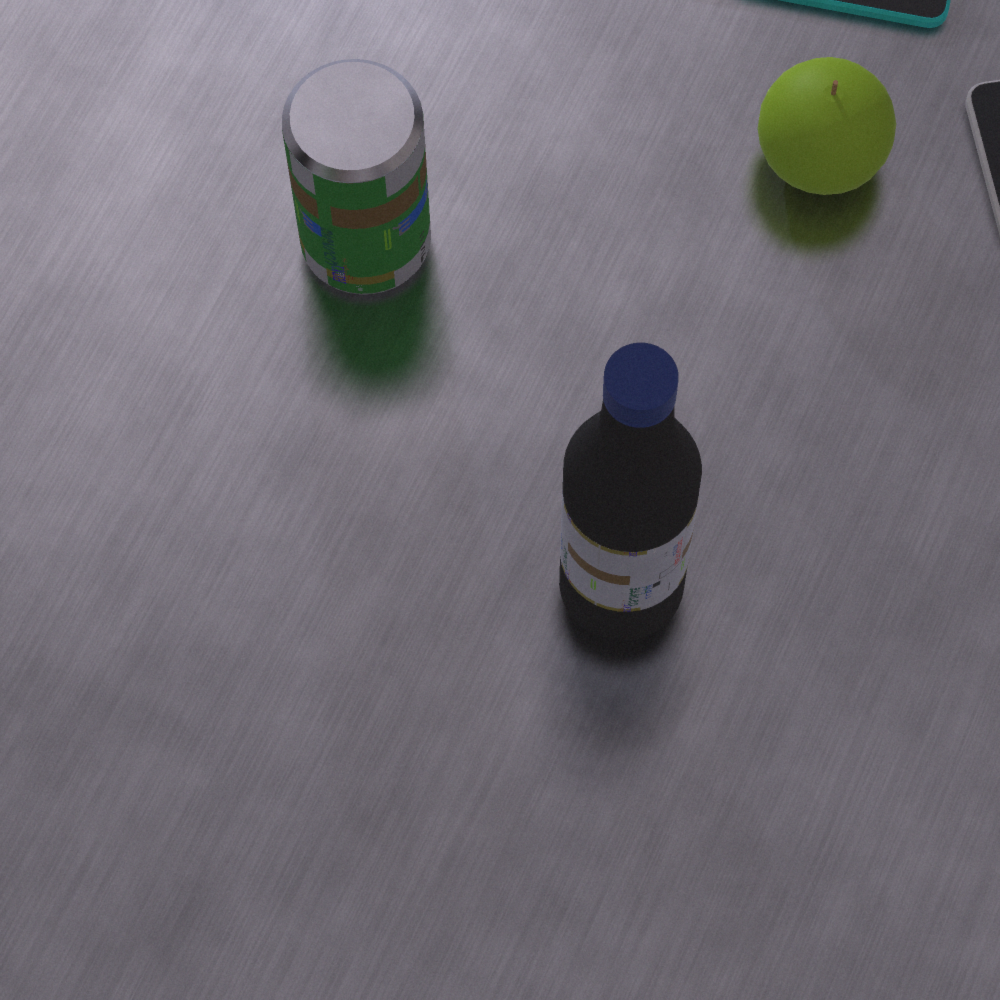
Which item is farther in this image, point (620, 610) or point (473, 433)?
point (473, 433)

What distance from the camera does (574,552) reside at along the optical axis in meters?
1.219

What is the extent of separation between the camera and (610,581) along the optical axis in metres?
1.221

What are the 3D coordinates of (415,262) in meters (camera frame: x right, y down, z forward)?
(-0.042, -0.118, 1.353)

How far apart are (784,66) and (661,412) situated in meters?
0.382

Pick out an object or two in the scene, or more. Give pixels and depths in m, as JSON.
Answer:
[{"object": "can", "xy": [358, 175], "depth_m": 1.252}]

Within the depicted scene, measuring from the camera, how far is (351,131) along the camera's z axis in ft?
4.128

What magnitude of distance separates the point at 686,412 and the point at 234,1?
1.088 ft

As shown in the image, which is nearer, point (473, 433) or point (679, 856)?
point (679, 856)

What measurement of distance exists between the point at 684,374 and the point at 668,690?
0.541 feet

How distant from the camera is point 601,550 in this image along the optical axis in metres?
1.191

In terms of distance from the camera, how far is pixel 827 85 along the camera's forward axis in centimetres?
133.4

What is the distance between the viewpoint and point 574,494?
116.7cm

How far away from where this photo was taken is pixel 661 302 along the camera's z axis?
4.460 ft

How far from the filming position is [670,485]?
3.771ft

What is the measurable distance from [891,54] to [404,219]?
0.949ft

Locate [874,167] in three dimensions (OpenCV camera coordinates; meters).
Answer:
(0.186, -0.165, 1.347)
